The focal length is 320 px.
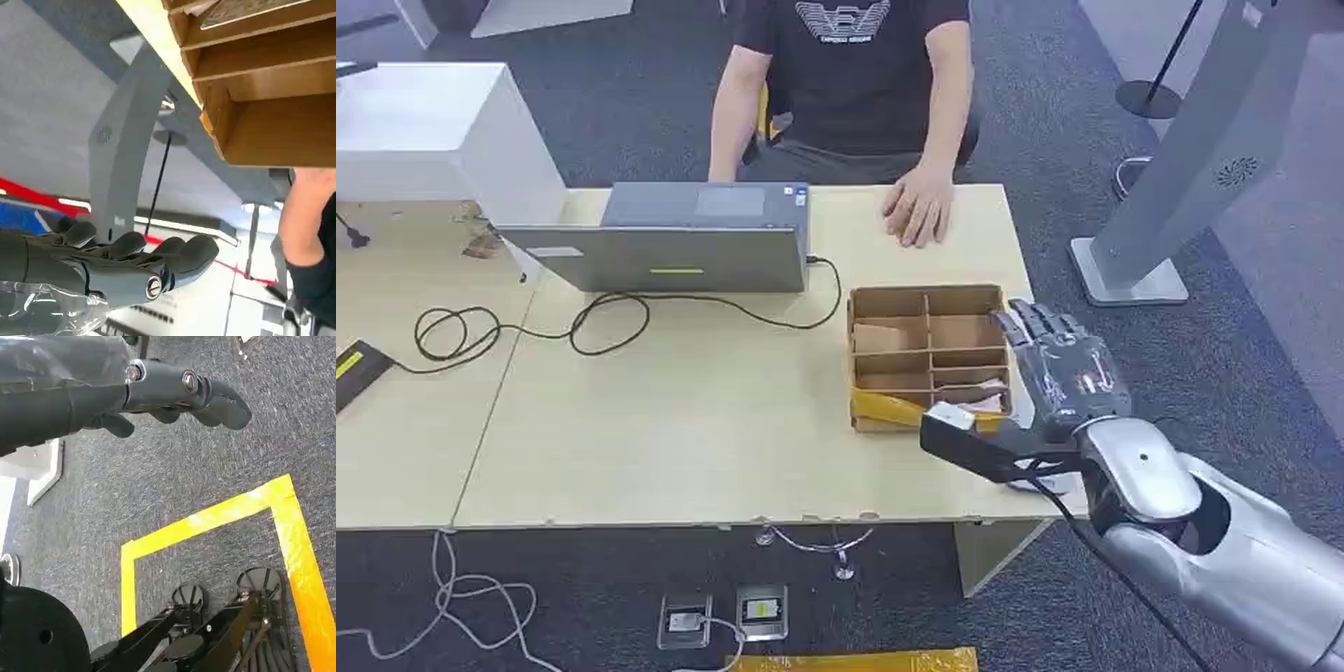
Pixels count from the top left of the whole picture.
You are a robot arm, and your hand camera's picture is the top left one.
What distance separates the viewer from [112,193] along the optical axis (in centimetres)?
122.1

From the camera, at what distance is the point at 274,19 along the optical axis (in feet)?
0.614

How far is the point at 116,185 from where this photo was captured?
1.240 metres

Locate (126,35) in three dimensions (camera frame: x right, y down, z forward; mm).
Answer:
(-197, -610, 1452)

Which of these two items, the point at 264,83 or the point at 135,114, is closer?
the point at 264,83

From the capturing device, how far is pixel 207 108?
26.7 cm

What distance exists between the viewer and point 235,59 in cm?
22.1

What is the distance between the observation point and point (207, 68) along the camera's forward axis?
0.231m

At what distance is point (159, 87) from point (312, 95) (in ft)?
4.097

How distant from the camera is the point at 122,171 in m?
1.276

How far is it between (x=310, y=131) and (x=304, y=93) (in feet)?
0.109

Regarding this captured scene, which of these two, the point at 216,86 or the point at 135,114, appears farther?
the point at 135,114

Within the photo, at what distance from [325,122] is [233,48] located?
0.297 feet

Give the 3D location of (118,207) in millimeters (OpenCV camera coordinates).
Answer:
(-198, 155, 1241)

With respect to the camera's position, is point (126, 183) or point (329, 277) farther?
point (126, 183)

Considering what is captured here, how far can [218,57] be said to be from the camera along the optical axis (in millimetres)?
230

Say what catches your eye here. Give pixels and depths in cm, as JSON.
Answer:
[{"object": "box", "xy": [286, 83], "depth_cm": 26.6}]

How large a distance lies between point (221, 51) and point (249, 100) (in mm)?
76
